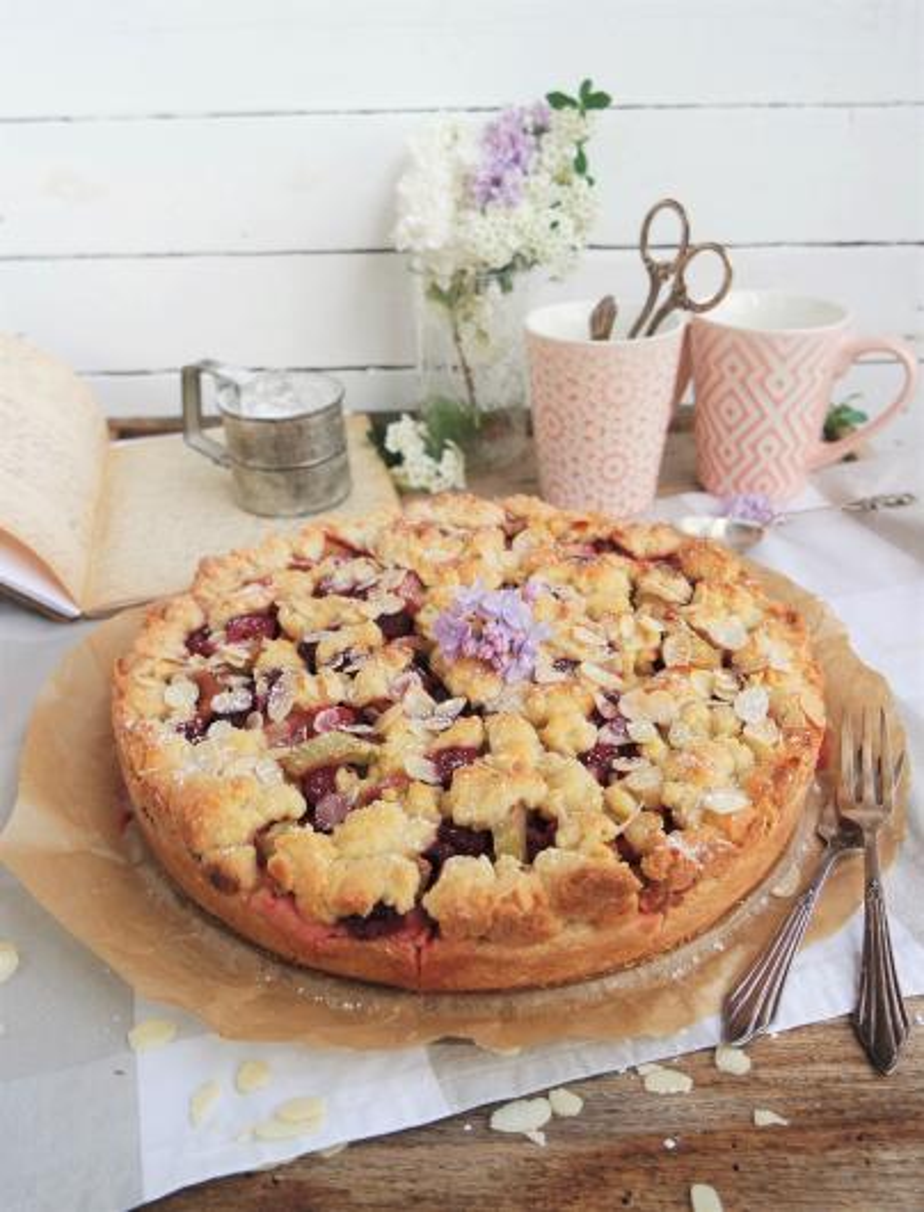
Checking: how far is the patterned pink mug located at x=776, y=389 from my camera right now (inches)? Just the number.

31.0

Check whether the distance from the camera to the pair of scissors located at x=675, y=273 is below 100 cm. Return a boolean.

True

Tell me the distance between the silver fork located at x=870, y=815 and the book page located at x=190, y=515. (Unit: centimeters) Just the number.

37.6

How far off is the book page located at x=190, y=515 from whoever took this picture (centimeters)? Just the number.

81.8

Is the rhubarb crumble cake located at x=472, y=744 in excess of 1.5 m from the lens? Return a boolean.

False

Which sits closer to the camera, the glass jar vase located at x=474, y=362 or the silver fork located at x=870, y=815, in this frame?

silver fork

